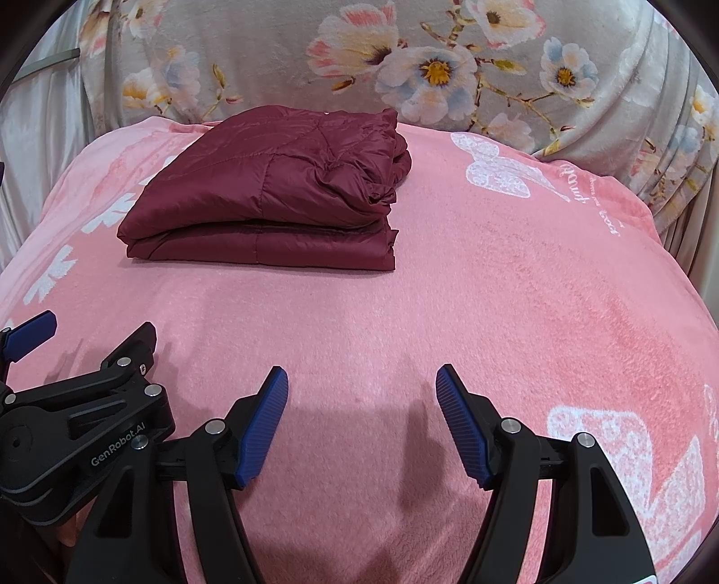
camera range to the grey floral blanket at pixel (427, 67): 40.3 cm
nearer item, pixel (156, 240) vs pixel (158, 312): Pixel (158, 312)
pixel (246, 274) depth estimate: 19.1 cm
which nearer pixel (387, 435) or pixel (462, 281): Pixel (387, 435)
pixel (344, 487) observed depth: 10.0 cm
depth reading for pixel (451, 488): 9.9 cm
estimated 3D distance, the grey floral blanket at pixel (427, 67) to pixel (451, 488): 64.1 cm
